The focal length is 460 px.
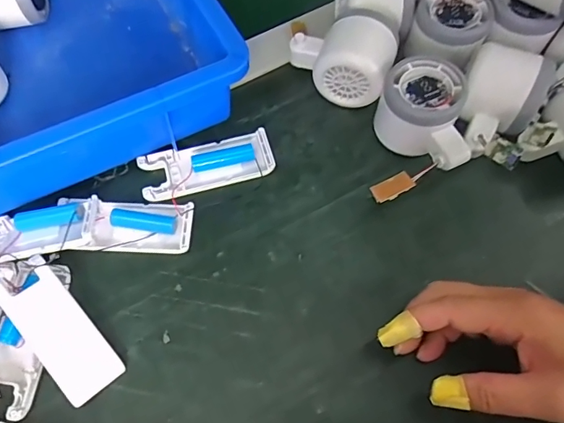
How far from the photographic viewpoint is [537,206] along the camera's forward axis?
14.19 inches

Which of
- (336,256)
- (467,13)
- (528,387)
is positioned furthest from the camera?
(467,13)

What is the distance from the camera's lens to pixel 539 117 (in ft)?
1.216

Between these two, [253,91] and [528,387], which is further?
[253,91]

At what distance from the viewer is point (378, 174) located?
0.376 m

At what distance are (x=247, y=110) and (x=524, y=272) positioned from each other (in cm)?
25.1

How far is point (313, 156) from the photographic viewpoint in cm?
38.3

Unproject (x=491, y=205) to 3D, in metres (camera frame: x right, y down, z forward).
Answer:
(0.155, -0.004, 0.354)

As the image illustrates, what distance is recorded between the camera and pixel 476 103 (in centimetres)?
36.6

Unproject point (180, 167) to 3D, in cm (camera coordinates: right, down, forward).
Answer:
(-8.4, -3.6, 37.2)

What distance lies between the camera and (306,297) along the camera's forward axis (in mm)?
327

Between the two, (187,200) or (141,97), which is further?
(187,200)

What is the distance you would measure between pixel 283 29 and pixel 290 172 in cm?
14.8

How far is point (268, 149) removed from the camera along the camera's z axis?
37.1 centimetres

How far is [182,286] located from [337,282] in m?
0.114

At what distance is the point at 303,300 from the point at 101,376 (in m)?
0.148

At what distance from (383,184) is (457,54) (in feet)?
0.416

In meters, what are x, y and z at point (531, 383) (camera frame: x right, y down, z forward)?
(0.131, 0.091, 0.246)

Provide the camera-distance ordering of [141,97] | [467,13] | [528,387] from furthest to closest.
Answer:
[467,13] → [141,97] → [528,387]

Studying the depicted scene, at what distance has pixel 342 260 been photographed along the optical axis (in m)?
0.342

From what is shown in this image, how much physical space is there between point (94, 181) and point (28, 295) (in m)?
0.110

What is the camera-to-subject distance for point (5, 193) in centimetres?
34.2

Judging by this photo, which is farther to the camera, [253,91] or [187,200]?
[253,91]
